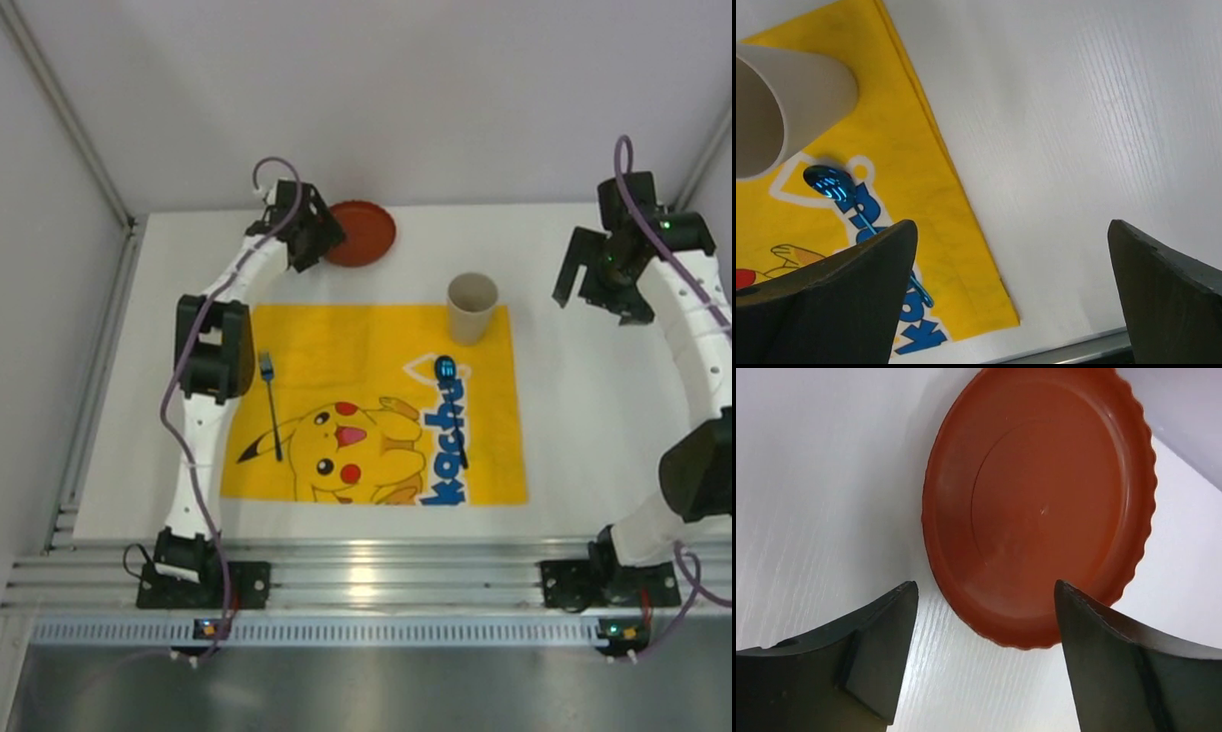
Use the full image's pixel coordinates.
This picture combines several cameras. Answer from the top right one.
### Tell me which way, left or right, the TCP should go for the cup located at column 785, row 108.
left

### How far forward of the tool tip is the cup located at column 785, row 108, along the tool axis, in cm? A rough figure will do. Digits only.
9

